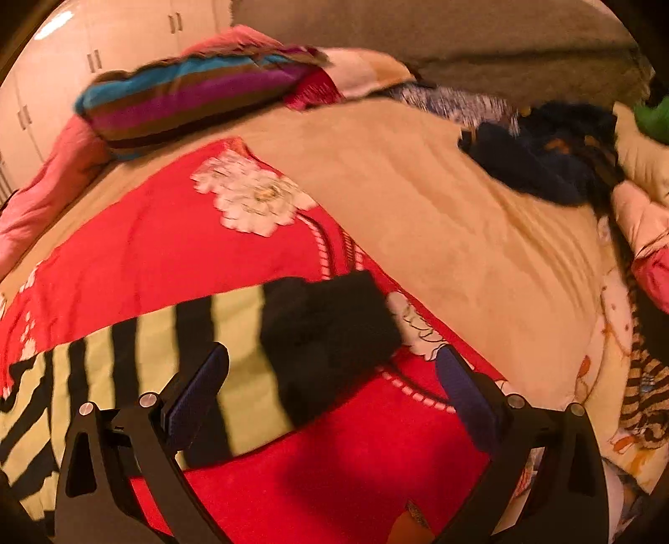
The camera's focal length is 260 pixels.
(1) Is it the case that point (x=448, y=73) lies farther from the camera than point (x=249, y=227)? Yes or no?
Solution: yes
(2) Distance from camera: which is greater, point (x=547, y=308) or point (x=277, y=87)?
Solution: point (x=277, y=87)
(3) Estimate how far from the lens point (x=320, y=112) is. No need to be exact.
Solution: 48 centimetres
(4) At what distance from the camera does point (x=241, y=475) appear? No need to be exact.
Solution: 12 centimetres
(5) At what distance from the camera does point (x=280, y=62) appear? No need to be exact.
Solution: 46 centimetres
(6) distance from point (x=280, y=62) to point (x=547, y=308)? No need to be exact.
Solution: 71 centimetres
